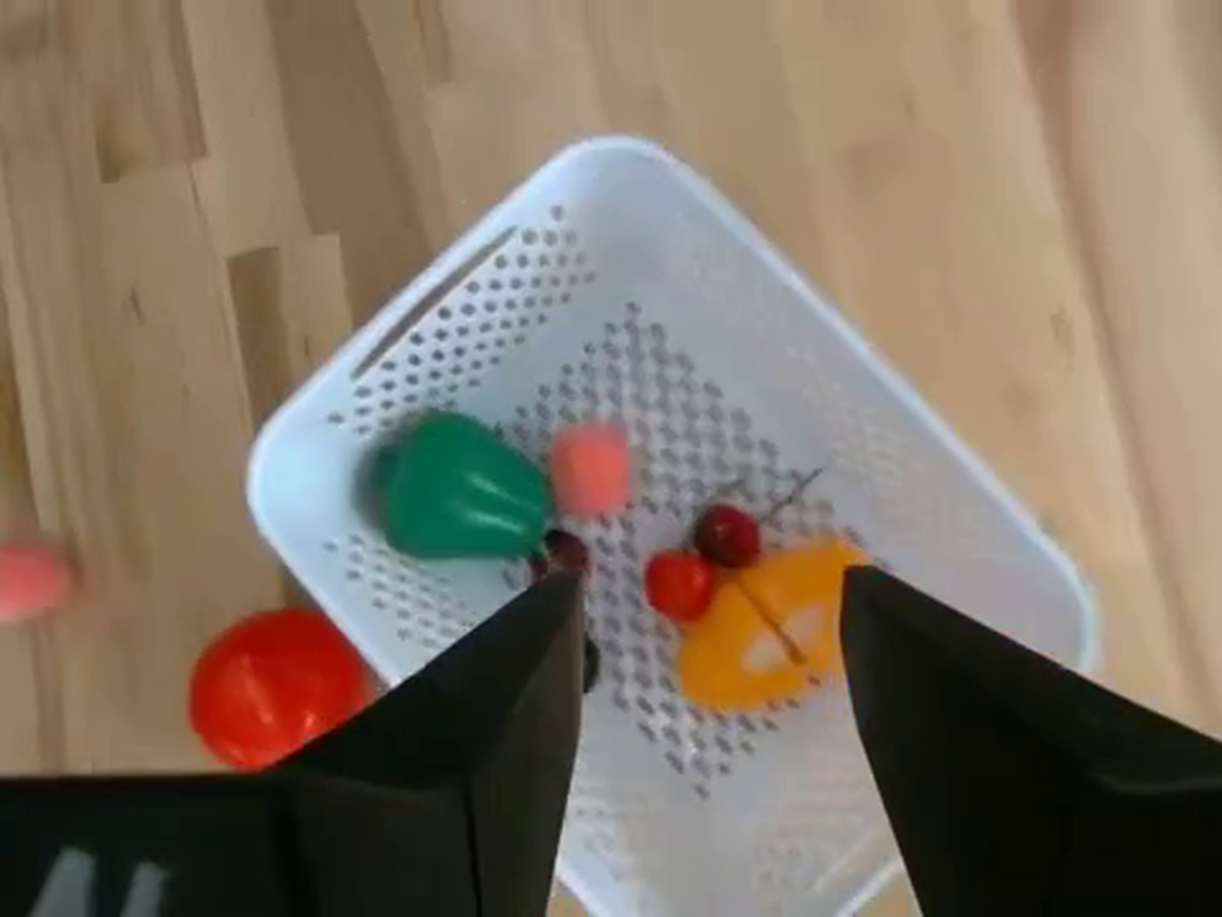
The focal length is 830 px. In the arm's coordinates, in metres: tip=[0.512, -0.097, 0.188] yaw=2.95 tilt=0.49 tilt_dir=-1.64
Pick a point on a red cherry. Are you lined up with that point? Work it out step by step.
Red cherry: at (683, 582)
Where the gripper would land: (710, 577)
Gap right in the image ≈ -0.009 m
Gap up in the image ≈ -0.001 m
Image right, in the arm's axes = (cos(yaw), sin(yaw)) = (cos(2.95), sin(2.95)) = (-0.982, 0.190)
Image up, in the arm's axes = (-sin(yaw), cos(yaw)) = (-0.190, -0.982)
Move = gap right × image right + gap up × image up = -0.009 × (-0.982, 0.190) + (-0.001) × (-0.190, -0.982) = (0.009, -0.001) m
Goal = tip + move = (0.512, -0.097) + (0.009, -0.001) = (0.521, -0.098) m
Length of the move = √(0.009² + (-0.001)²) = 0.009 m
Lined up (within 0.02 m)? 0.009 < 0.02, so yes
